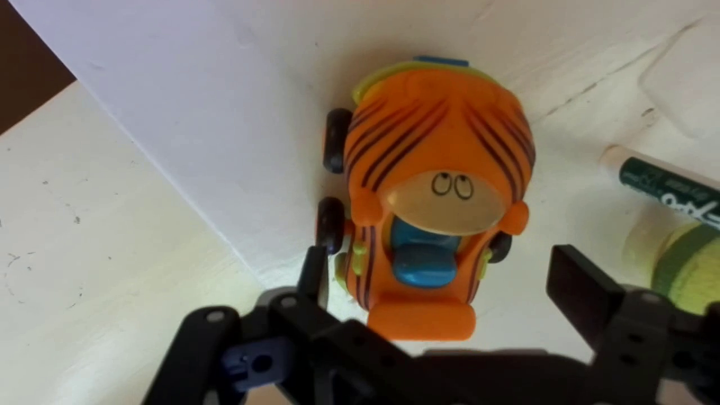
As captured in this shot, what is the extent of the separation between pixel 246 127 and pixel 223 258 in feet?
0.943

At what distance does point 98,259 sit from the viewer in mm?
436

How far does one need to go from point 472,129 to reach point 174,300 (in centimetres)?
42.2

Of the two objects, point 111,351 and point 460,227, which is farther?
point 111,351

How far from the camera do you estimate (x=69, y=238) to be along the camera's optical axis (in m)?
0.424

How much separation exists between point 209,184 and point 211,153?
0.016 meters

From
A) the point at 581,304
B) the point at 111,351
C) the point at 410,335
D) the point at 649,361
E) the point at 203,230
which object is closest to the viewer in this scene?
the point at 649,361

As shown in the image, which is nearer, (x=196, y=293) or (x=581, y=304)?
(x=581, y=304)

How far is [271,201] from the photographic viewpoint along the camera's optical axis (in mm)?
211

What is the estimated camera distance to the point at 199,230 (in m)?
0.435

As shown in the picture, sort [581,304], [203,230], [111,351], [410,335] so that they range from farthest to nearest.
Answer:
[111,351]
[203,230]
[410,335]
[581,304]

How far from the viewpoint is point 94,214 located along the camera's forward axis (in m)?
0.417

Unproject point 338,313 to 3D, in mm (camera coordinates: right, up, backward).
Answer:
(-15, -63, -242)

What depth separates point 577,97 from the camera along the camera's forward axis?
20.6 centimetres

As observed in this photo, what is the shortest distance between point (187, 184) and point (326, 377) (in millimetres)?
143

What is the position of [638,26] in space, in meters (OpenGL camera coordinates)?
(0.130, 0.085, -0.196)

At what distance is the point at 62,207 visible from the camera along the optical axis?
411 mm

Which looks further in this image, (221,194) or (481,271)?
(221,194)

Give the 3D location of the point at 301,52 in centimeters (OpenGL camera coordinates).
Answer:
(-2.8, 6.9, -18.5)

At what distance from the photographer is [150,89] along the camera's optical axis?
18.5 centimetres

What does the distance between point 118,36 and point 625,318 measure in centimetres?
20.9

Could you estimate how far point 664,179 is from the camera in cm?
18.4

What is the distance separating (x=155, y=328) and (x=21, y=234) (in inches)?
6.48
